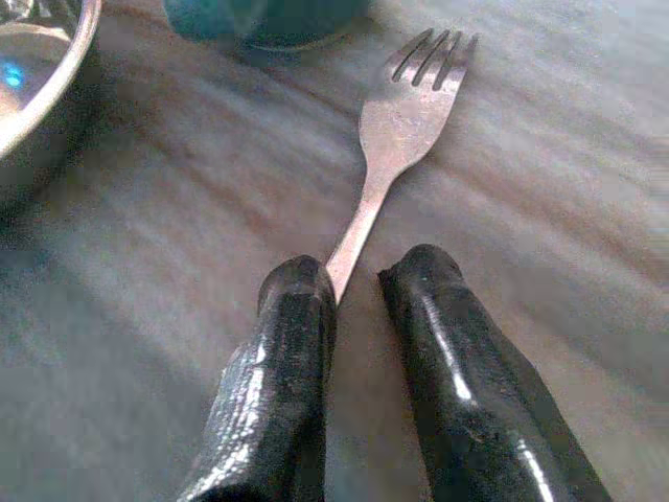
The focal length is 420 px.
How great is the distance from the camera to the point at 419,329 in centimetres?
7.2

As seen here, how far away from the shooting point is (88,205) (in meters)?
0.120

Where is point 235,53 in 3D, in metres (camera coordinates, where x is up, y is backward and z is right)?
(0.067, -0.146, -0.034)

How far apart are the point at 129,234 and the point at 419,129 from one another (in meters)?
0.091

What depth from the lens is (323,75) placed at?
14.0 centimetres

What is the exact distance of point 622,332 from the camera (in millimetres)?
99

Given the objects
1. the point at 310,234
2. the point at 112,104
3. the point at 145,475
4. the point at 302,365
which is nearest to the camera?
the point at 302,365

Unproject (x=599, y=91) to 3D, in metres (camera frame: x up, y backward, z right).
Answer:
(0.051, -0.136, 0.087)

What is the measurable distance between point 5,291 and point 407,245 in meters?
0.105

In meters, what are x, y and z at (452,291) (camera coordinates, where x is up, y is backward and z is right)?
(-0.008, -0.075, 0.021)

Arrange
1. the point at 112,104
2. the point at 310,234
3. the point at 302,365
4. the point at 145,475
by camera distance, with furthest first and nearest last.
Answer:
the point at 112,104 > the point at 310,234 > the point at 145,475 > the point at 302,365

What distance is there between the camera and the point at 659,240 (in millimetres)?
110

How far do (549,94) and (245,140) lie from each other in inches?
3.90

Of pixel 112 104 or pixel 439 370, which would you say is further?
pixel 112 104

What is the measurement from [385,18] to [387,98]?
37mm

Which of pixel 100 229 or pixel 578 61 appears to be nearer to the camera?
pixel 100 229

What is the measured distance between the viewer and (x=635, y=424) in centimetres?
8.9

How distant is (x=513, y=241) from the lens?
0.113 m

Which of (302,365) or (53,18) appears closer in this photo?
(302,365)

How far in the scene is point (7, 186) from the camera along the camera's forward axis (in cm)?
10.8

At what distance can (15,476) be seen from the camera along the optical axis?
0.087 m

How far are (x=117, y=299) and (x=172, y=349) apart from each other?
2.1cm

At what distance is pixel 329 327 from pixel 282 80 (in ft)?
0.308
